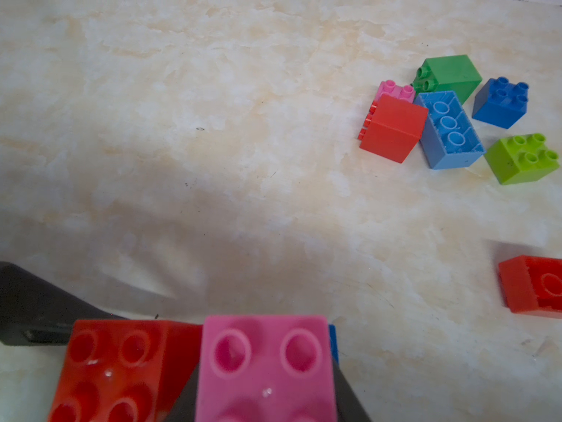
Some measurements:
1. Which side should I shove the loose bricks at x=447, y=127 from, right or left, so it slides out of the frame across the more distant side edge?
A) left B) right
B) right
2. With left and right reversed by mistake, which of the loose bricks at x=447, y=127 or the single red brick at x=543, y=287 would be picked as 'the one on the right'?
A) the loose bricks B) the single red brick
A) the loose bricks
3. Of two statements, 'the single red brick at x=543, y=287 is left of the centre' and 'the single red brick at x=543, y=287 is right of the centre', which is false, the first or the second?
A) the second B) the first
B) the first
